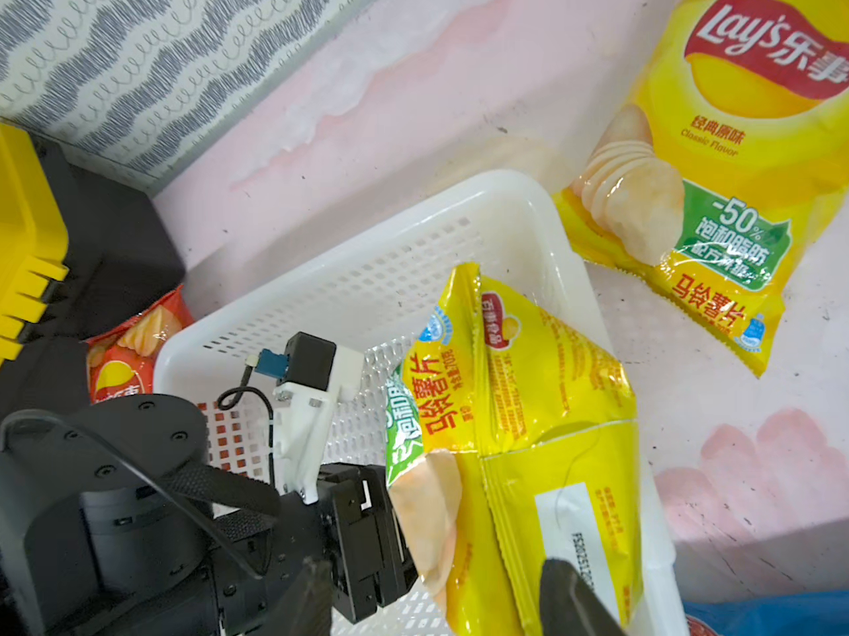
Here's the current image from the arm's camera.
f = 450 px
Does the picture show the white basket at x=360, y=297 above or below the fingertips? above
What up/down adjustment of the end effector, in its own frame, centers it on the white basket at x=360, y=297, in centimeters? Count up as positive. -4.0
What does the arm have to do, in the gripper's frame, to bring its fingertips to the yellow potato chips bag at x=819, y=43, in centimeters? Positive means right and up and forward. 19.0, 11.0, 19.6
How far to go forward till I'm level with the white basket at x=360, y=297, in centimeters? 25.1
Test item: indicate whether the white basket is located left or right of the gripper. left
